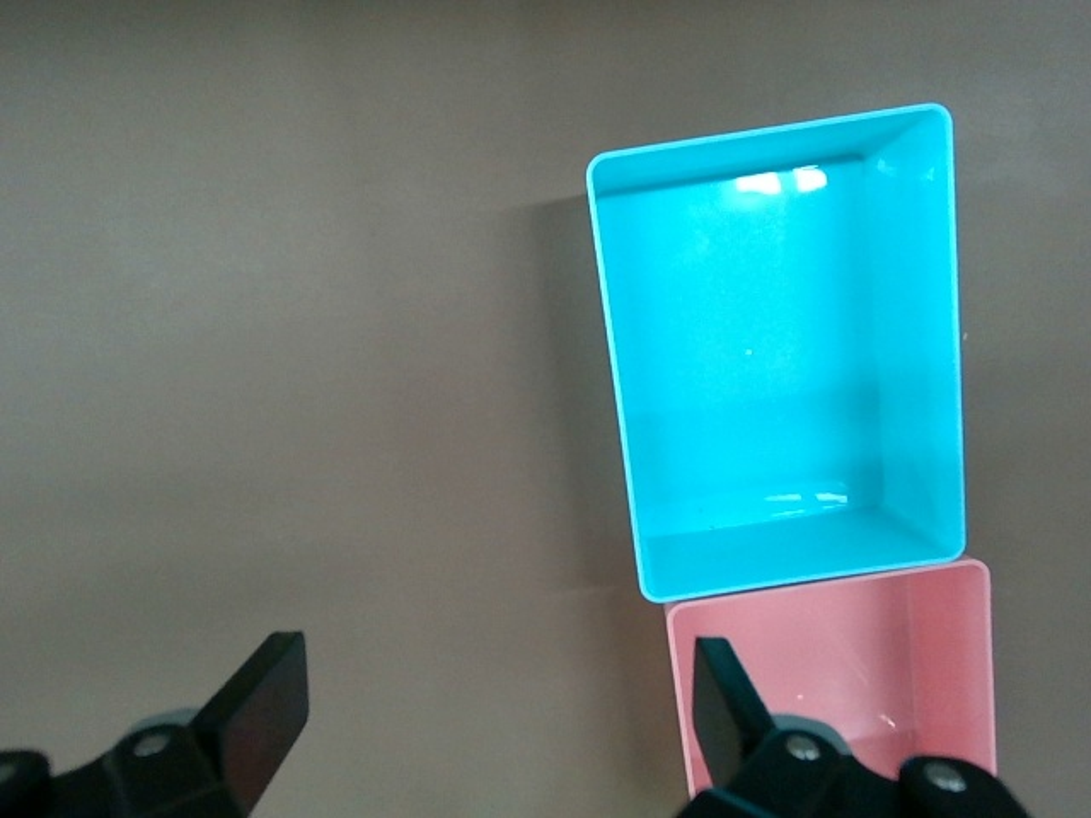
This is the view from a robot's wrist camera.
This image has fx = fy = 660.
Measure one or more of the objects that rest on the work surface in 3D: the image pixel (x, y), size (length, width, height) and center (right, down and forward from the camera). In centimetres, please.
blue plastic bin: [781, 307], [32.3, 23.7, 9.3], [17.2, -3.8, 50.7] cm

